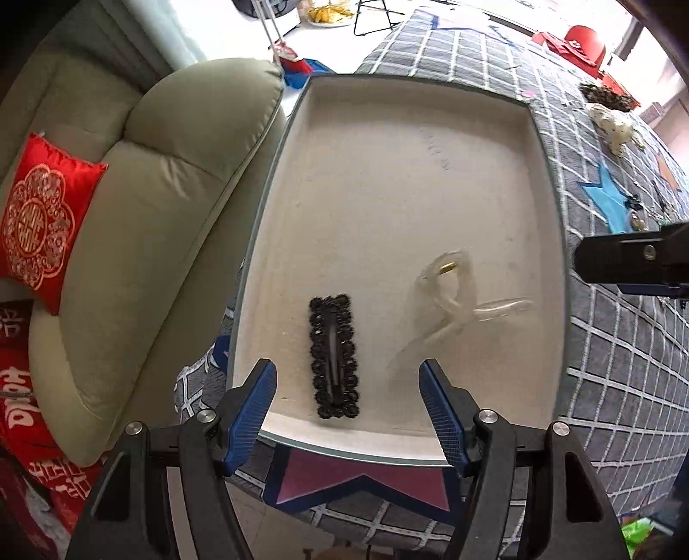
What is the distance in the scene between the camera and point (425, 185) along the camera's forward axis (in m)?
0.183

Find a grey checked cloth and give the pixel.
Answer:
[611, 353]

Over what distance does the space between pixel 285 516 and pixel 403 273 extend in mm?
208

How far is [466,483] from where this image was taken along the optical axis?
0.145 m

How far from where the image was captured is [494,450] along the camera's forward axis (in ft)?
0.187

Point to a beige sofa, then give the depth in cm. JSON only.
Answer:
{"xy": [142, 224], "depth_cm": 32.0}

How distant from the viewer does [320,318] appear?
17.1 cm

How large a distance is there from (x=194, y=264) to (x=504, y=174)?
1.610 feet

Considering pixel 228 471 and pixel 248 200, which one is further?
pixel 248 200

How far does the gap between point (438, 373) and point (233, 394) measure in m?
0.079

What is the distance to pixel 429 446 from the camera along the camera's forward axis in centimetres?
14.5

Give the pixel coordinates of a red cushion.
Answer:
[38,219]

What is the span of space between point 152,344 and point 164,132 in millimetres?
406

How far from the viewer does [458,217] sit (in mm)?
176

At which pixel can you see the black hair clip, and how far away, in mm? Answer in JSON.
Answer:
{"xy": [333, 357], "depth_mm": 163}

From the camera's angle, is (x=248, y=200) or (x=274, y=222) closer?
(x=274, y=222)

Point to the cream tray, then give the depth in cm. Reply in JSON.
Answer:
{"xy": [495, 107], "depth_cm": 17.5}

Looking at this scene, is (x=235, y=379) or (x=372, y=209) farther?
(x=372, y=209)

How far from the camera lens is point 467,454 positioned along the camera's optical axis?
0.204ft

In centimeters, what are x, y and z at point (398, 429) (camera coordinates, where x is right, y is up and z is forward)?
(3.3, -8.9, 15.8)

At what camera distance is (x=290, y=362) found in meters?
0.171

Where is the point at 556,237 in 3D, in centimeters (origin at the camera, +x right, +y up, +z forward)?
(14.8, 4.0, 14.3)
